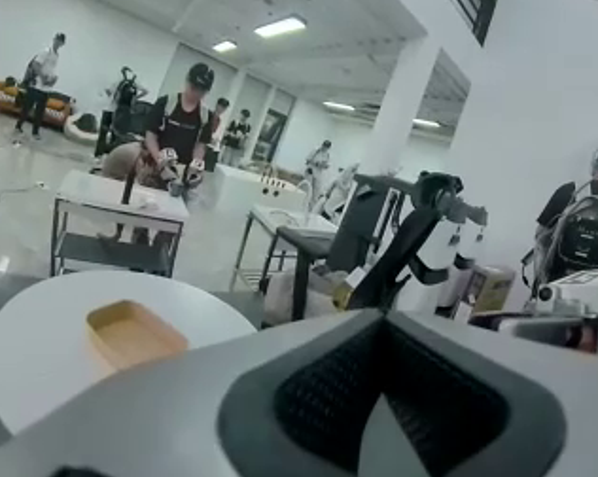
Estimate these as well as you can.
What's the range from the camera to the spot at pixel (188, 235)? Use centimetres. 320 centimeters.
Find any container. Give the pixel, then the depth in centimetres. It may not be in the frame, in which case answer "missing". (131, 330), 50 centimeters
